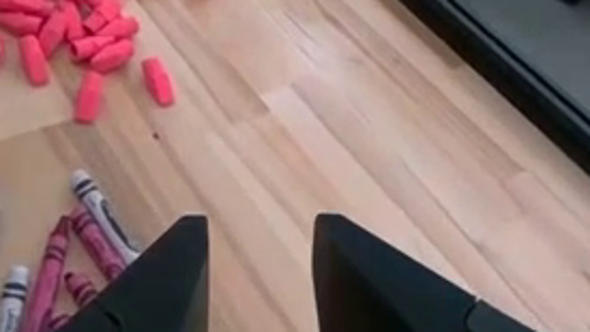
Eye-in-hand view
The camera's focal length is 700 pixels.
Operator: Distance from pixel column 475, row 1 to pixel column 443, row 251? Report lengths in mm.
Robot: Straight line: 1929 mm.
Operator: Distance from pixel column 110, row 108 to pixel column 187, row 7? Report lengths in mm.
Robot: Straight line: 100 mm.
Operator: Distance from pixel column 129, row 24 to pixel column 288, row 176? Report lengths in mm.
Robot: Straight line: 118 mm.
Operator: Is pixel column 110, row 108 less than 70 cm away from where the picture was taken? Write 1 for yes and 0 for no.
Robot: 1
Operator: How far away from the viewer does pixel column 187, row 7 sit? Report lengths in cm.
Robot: Close to 40.3 cm.
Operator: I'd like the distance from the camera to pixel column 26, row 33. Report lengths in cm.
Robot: The depth is 33.7 cm.
